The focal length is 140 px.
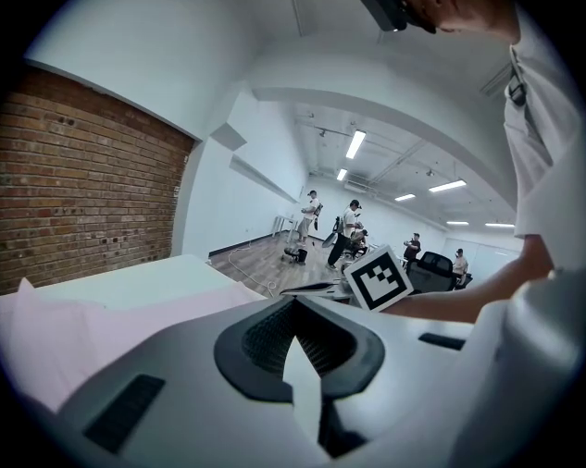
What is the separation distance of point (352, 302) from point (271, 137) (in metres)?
2.745

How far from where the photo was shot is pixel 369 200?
202.46 inches

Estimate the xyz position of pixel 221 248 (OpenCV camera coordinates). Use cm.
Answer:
(-118.8, 24.6, 217.8)

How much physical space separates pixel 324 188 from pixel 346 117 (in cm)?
333.5

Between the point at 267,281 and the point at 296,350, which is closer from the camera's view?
the point at 296,350

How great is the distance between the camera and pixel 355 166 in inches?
173.72

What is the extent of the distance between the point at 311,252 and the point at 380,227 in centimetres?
322.1

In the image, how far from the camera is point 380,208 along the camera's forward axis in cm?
508.2

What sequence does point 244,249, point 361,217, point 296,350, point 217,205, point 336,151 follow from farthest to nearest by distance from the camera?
point 361,217
point 336,151
point 244,249
point 217,205
point 296,350

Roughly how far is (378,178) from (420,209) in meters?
2.566

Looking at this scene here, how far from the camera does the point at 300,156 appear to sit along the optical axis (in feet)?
13.157

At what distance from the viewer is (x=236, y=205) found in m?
2.207

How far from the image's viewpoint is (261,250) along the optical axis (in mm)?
3022

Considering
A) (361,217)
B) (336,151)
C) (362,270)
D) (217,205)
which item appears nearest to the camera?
(362,270)

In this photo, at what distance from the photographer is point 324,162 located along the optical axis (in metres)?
4.852

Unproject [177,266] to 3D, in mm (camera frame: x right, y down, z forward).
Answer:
(-339, 100, 337)

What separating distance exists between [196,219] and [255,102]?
1436mm

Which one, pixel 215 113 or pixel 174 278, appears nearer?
pixel 174 278

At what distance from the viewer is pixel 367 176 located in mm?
4771

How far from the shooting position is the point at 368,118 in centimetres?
199.4

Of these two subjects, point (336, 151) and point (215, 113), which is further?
point (336, 151)

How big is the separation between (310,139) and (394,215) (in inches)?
174.93

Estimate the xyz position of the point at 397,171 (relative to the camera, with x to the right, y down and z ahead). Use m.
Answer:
(3.304, -1.946, 3.560)
